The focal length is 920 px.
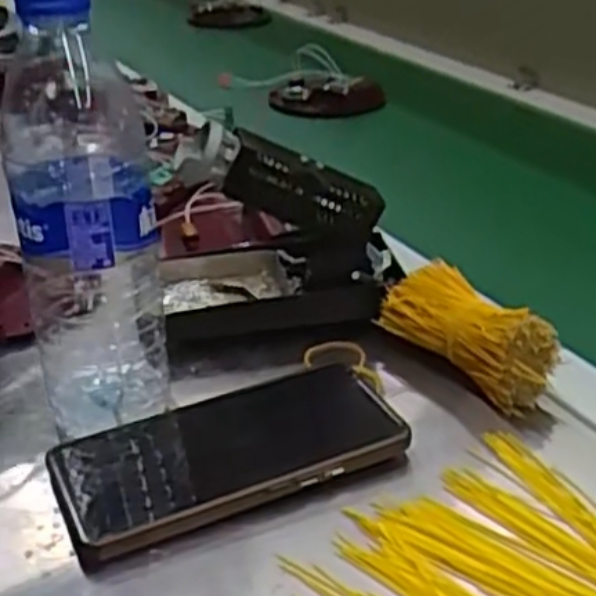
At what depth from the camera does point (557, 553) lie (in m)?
0.379

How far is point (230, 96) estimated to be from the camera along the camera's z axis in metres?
1.057

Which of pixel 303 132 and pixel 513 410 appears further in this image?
pixel 303 132

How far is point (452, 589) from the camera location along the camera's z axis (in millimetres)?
365

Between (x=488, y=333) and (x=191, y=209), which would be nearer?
(x=488, y=333)

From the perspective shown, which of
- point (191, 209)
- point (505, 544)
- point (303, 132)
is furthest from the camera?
point (303, 132)

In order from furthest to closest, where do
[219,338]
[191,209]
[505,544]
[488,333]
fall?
[191,209]
[219,338]
[488,333]
[505,544]

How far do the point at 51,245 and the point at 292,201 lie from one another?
0.167 meters

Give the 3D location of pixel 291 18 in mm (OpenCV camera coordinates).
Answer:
(-10, -384, 1278)

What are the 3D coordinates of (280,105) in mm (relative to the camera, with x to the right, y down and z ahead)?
(-19, -199, 958)

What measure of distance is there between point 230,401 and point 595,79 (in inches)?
52.25

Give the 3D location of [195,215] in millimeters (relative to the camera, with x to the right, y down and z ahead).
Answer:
(-72, -58, 649)

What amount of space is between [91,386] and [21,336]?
0.084 metres

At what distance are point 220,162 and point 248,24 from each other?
0.857 meters

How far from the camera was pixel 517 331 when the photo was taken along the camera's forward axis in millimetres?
460

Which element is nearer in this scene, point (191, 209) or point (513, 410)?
point (513, 410)

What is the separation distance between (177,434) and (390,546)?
152 millimetres

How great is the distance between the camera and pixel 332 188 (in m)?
0.543

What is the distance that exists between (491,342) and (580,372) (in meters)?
0.051

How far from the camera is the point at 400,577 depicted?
1.215 feet

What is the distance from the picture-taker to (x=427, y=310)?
50.9 cm

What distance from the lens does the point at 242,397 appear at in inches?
18.97

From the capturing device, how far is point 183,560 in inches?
15.65
